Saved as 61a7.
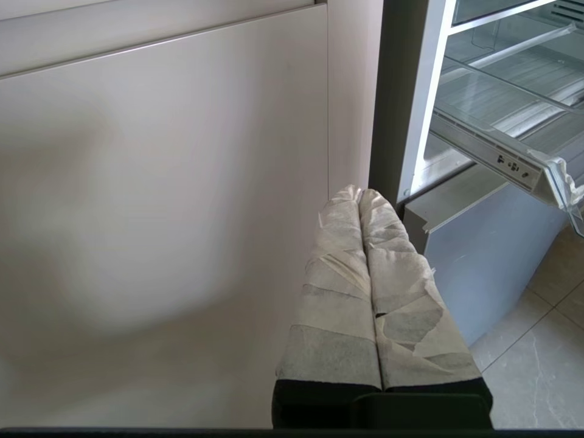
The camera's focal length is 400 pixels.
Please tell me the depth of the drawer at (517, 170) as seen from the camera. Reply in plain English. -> Looks like 43.1 centimeters.
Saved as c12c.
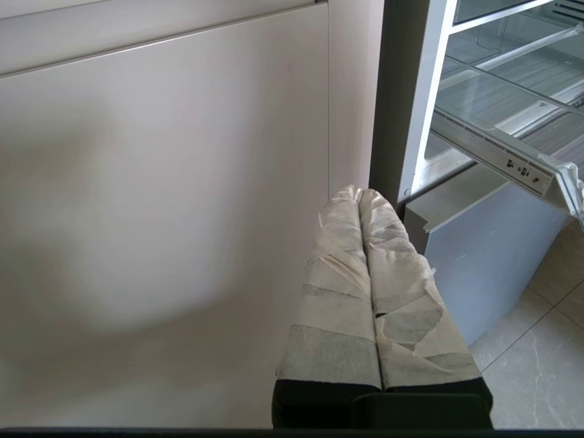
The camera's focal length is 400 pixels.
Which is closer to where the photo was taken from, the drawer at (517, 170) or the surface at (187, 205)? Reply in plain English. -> The surface at (187, 205), by the look of it.
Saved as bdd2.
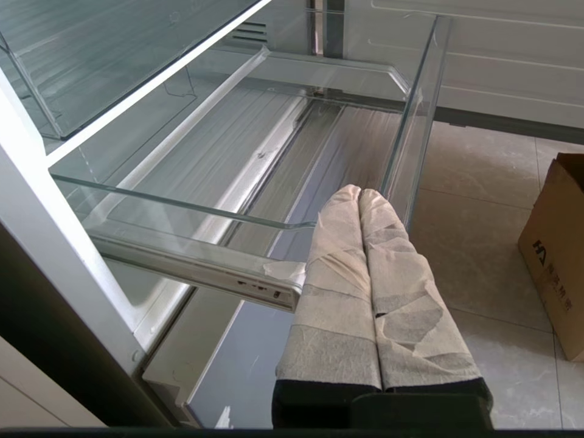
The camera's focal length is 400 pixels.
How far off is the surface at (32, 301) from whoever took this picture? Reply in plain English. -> Maybe 28.0 centimeters.
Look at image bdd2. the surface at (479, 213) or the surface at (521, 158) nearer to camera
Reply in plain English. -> The surface at (479, 213) is nearer the lens.
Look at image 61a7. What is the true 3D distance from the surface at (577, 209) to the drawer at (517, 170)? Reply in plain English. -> Approximately 7.6 centimeters.
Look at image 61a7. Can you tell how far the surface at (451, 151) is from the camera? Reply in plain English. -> The camera is 54.5 centimeters from the surface at (451, 151).
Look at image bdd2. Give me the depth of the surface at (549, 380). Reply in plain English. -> Estimated at 106.7 centimeters.
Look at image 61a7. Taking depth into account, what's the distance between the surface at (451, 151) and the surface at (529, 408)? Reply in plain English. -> I'd say 88.4 centimeters.
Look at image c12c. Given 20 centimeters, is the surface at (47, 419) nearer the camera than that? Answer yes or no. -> no
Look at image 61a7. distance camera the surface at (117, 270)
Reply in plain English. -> Somewhere near 35.6 centimeters.
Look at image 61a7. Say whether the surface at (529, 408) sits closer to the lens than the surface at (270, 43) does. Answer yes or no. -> no
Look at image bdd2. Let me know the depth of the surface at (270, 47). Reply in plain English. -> 64.7 centimeters from the camera.
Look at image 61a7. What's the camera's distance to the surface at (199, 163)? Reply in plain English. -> The surface at (199, 163) sits about 34.4 centimeters away.
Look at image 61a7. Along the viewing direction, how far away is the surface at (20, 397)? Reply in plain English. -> It's 37.4 centimeters away.
